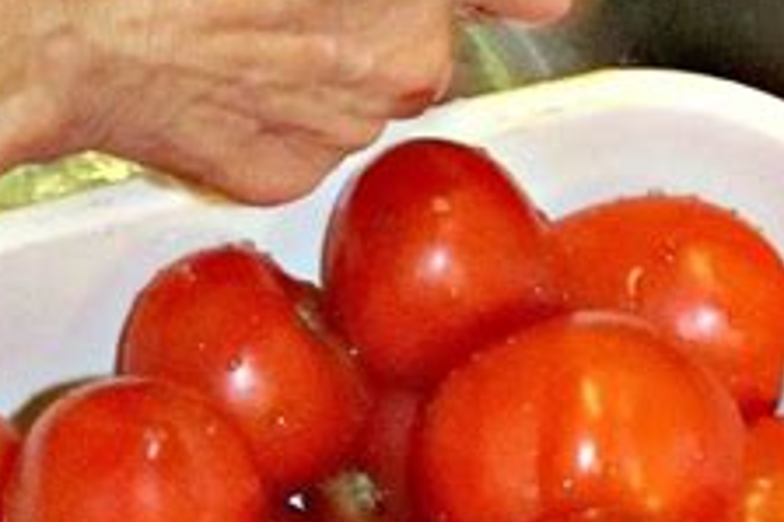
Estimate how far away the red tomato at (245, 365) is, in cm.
71.6
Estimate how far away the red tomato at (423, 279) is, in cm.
72.6
